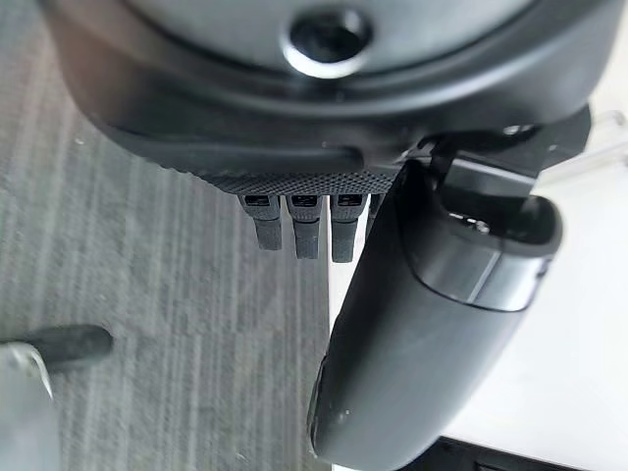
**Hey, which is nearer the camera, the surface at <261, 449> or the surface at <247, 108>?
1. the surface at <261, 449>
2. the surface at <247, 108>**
2

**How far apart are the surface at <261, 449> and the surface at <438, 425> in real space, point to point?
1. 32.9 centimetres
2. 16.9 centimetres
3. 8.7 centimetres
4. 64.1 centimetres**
4

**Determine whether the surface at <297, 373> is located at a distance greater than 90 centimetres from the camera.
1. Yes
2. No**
2

